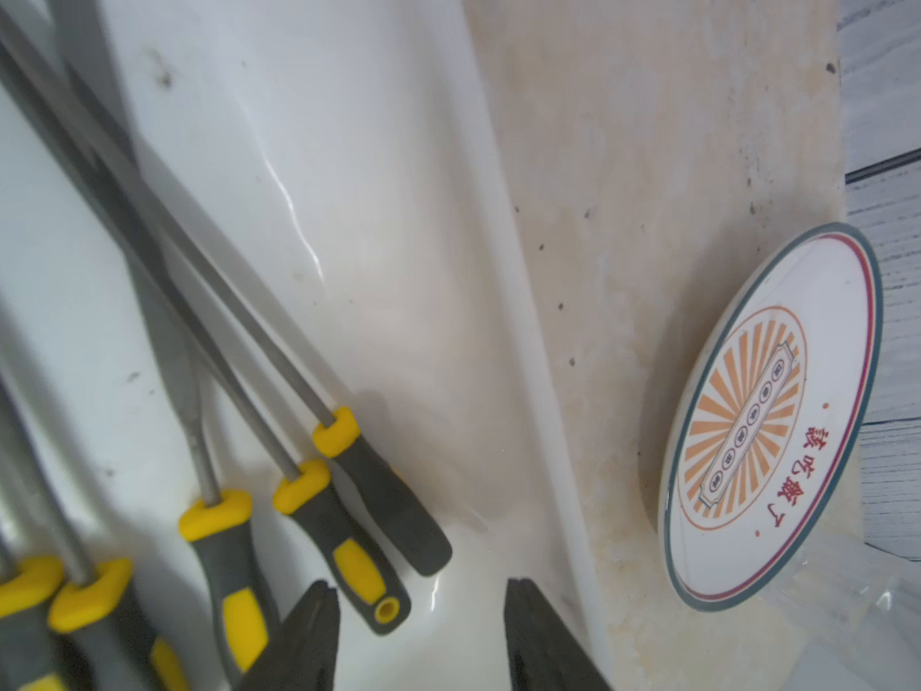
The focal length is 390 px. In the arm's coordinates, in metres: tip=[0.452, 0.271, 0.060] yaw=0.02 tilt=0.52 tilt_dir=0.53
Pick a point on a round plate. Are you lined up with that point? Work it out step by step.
Round plate: at (772, 406)
Where the gripper would land: (398, 534)
Error right in the picture ≈ 0.236 m
Error up in the picture ≈ -0.002 m
Picture right, in the arm's axes = (cos(yaw), sin(yaw)) = (cos(0.02), sin(0.02)) = (1.000, 0.020)
Picture up, in the arm's axes = (-sin(yaw), cos(yaw)) = (-0.020, 1.000)
Move = error right × picture right + error up × picture up = 0.236 × (1.000, 0.020) + (-0.002) × (-0.020, 1.000) = (0.236, 0.003) m
Target = tip + move = (0.452, 0.271) + (0.236, 0.003) = (0.688, 0.274) m
Length of the move = √(0.236² + 0.003²) = 0.236 m
Lined up (within 0.02 m)? 0.236 ≥ 0.02, so no
